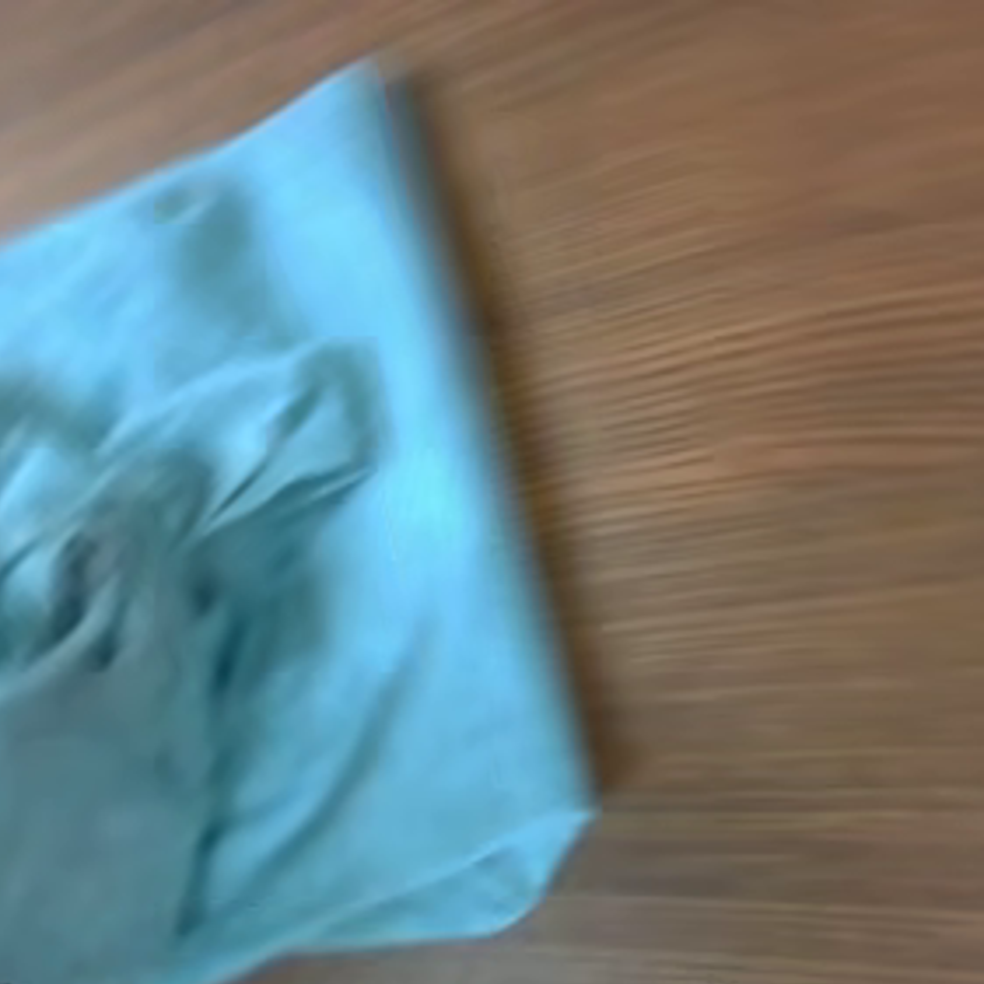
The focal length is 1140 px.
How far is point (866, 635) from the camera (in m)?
0.237
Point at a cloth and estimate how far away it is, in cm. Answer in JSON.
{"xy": [155, 737], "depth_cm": 28.5}
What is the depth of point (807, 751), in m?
0.244
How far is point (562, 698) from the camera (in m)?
0.268
